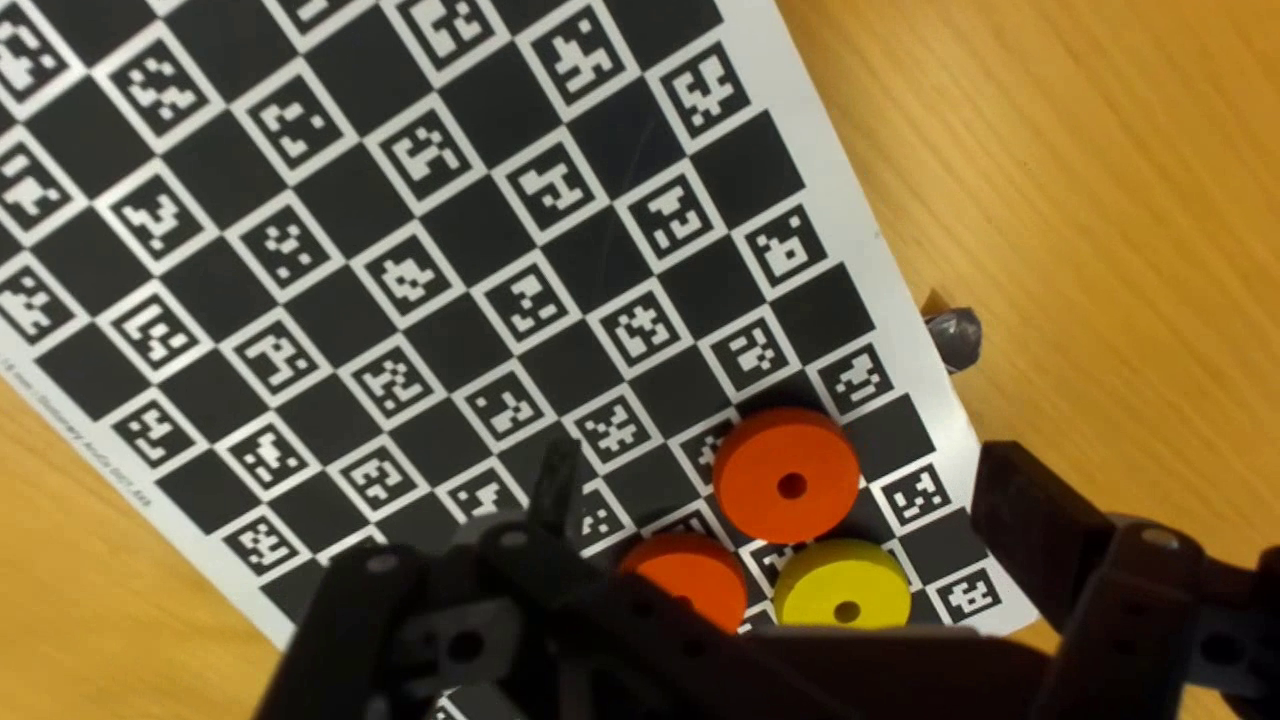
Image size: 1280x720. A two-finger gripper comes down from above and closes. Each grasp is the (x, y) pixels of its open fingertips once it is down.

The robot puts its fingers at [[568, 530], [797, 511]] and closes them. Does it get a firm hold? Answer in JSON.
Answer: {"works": false, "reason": "finger_hits_object"}

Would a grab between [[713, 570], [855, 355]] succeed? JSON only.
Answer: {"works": false, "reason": "blocked"}

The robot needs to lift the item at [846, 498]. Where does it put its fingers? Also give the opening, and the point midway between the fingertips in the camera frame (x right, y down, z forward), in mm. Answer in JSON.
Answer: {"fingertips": [[647, 444], [907, 492]], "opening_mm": 72, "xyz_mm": [36, 27, 192]}

